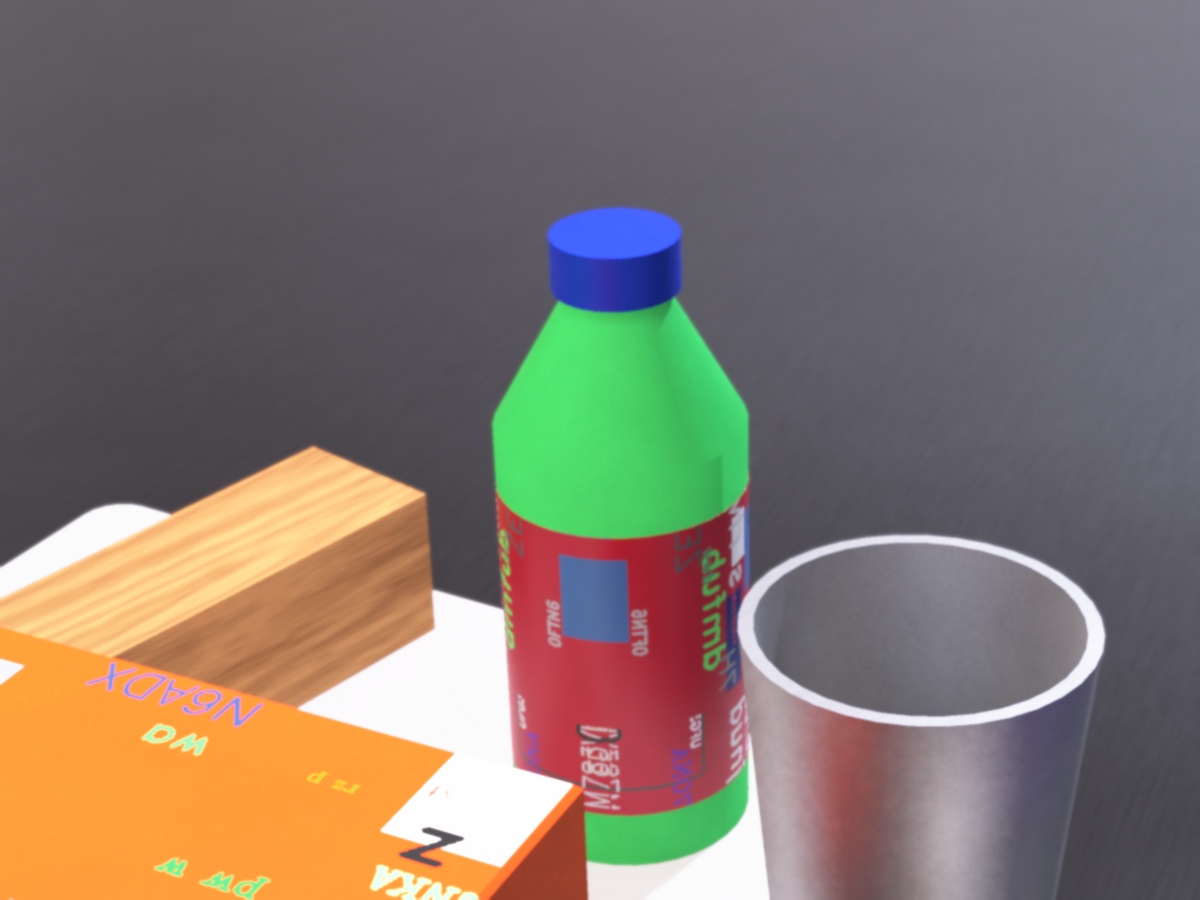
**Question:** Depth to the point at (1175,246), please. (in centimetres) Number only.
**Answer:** 91.8

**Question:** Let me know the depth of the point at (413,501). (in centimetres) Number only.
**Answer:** 65.9

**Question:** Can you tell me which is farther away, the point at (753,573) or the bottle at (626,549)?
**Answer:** point at (753,573)

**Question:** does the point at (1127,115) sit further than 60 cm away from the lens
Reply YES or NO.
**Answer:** YES

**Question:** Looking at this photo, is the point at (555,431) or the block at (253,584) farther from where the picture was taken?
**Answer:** block at (253,584)

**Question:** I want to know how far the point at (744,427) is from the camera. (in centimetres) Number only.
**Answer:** 55.1

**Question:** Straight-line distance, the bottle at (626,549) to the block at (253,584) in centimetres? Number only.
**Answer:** 12.7

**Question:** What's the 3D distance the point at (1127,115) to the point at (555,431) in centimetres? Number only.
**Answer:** 58.9

